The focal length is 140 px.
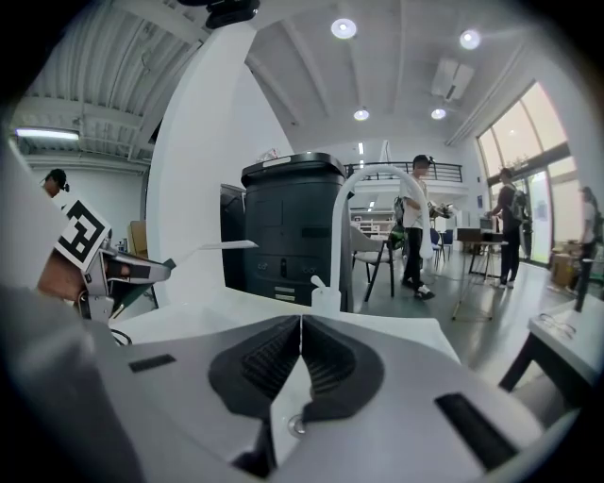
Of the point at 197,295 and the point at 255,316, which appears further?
the point at 197,295

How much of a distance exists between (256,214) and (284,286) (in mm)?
363

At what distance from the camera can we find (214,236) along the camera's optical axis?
0.50 meters

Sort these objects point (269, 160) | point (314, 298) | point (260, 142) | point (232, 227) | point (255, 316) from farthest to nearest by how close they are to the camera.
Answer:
point (260, 142) → point (232, 227) → point (269, 160) → point (255, 316) → point (314, 298)

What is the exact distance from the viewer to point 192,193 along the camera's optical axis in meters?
0.40

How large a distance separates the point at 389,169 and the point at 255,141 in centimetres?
228.0

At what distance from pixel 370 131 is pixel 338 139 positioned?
128.9 cm

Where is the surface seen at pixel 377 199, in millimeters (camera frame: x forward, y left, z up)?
(5446, -3082, 1832)

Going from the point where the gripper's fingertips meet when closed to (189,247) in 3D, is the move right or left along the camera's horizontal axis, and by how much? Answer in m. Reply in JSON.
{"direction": "left", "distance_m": 0.378}

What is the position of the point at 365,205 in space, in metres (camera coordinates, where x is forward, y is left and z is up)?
(5.883, -2.748, 1.679)

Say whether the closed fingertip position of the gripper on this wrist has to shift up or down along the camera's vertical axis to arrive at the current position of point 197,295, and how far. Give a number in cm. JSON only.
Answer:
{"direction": "down", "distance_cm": 13.5}

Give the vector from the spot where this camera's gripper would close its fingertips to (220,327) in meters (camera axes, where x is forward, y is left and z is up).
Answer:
(0.209, 0.213, -0.172)

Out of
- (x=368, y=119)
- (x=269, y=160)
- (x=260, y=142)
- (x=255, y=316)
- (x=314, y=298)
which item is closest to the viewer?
(x=314, y=298)

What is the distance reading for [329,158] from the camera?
20.51 inches

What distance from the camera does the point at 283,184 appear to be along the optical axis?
601mm

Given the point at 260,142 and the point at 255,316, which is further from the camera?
the point at 260,142

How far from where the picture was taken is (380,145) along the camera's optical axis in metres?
4.54

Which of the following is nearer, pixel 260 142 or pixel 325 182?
pixel 325 182

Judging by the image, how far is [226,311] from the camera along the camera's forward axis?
1.208 feet

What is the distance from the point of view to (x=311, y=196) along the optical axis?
1.884 ft

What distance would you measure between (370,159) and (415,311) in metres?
5.90

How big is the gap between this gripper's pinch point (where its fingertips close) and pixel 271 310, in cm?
30.2

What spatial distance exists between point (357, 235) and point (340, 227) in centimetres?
117.1

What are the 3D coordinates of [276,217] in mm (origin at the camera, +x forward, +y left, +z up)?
(619, 121, 114)

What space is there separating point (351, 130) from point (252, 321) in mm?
6503

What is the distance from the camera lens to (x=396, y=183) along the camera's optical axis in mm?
4712

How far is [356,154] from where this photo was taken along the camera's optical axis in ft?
16.64
